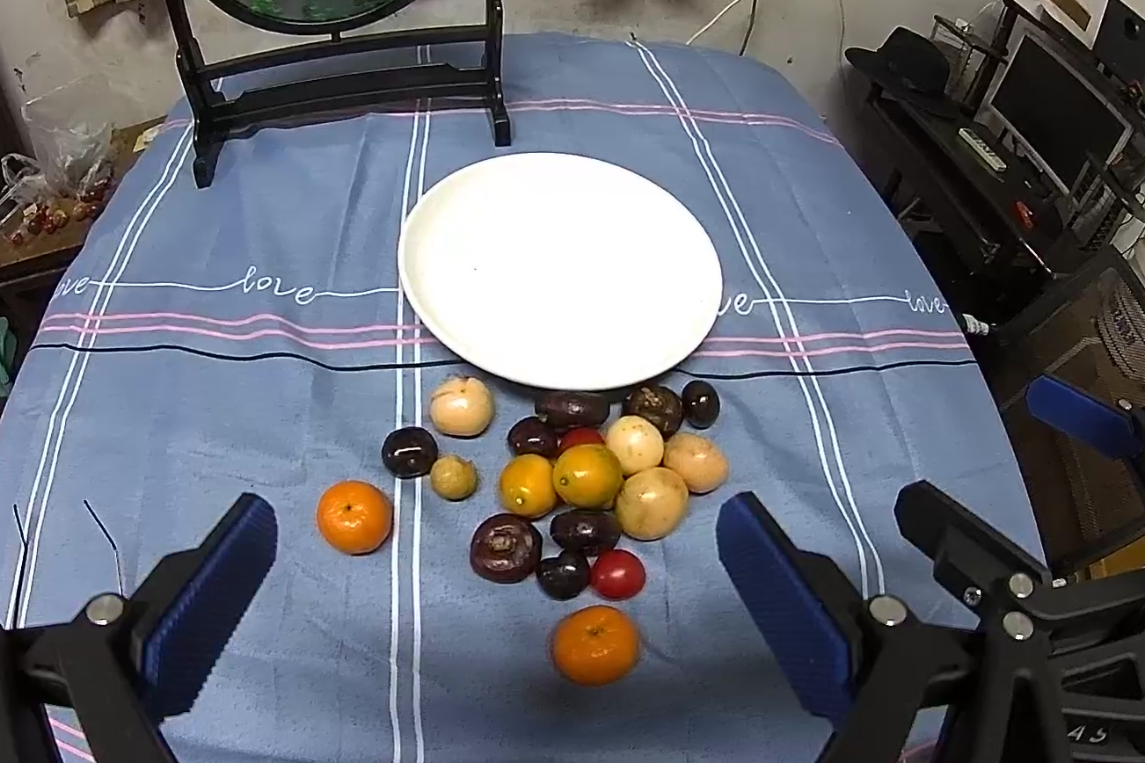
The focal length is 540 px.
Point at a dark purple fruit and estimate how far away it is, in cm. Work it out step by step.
Position in the image: (506, 547)
Edge pixels: (472, 537), (539, 560)
Size in pixels = sqrt((539 - 472)^2 + (560 - 537)^2) = 71 px
Physical size: about 4.1 cm
Depth = focal length * physical size / size in pixels = 540 * 4.1 / 71 = 31.2 cm
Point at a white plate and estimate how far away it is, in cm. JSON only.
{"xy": [556, 269], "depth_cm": 44.2}
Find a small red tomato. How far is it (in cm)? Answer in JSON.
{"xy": [619, 575], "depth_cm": 28.2}
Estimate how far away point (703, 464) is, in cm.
31.0
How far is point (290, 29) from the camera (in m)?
0.476
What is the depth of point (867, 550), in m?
0.291
